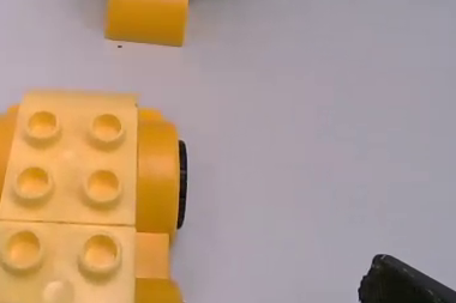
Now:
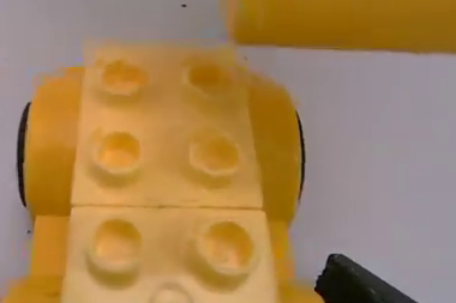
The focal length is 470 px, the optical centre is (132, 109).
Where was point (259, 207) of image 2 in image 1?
[131, 224]
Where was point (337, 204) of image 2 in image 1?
[224, 220]
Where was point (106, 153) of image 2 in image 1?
[25, 182]
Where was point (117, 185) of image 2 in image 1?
[29, 206]
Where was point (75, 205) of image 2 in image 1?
out of view
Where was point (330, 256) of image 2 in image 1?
on the gripper
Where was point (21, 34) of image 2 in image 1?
out of view
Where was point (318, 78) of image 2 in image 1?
[224, 115]
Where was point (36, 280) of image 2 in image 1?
out of view
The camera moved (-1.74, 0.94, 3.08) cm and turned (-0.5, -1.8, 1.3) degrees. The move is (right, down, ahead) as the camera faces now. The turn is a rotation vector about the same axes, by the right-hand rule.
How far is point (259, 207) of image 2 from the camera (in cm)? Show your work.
Match in image 1: (131, 224)
Lens distortion: small
Without the rotation = (131, 224) rotated by (0.5, 1.8, -1.3) degrees = (148, 220)
Parallax in x = 148 − 259 = -111 px
Pixels from centre = 148 − 132 = 16 px
Depth = (focal length × move right − pixels from centre × move ahead) ÷ parallax = (470 × (-1.74) − 16 × 3.08) ÷ (-111) = (-817.8 − 49.28) ÷ (-111) = -867.08 ÷ (-111) = 7.8 cm
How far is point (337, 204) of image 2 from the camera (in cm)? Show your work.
Match in image 1: (224, 220)
Lens distortion: small
Without the rotation = (224, 220) rotated by (0.5, 1.8, -1.3) degrees = (242, 214)
Parallax in x = 242 − 337 = -95 px
Pixels from centre = 242 − 132 = 110 px
Depth = (focal length × move right − pixels from centre × move ahead) ÷ parallax = (470 × (-1.74) − 110 × 3.08) ÷ (-95) = (-817.8 − 338.8) ÷ (-95) = -1156.6 ÷ (-95) = 12.2 cm
